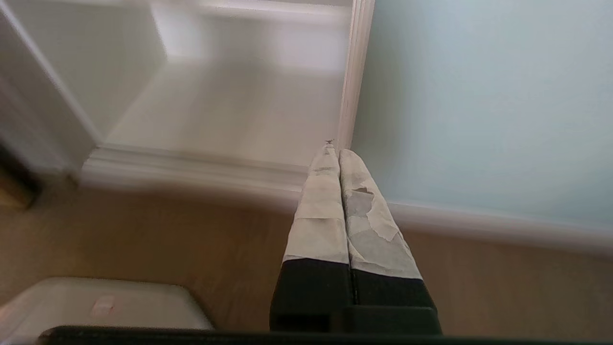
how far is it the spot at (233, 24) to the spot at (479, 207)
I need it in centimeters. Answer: 100.0 cm
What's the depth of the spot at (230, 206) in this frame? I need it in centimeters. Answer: 92.5 cm
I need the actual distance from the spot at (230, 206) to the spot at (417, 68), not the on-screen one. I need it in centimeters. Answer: 64.3 cm
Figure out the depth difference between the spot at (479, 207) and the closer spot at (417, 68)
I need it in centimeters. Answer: 28.9 cm
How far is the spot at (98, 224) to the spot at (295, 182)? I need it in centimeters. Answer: 57.4 cm
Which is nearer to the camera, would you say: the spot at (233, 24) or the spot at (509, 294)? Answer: the spot at (509, 294)
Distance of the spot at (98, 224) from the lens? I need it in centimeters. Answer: 87.5 cm
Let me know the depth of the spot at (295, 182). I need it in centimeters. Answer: 88.6 cm
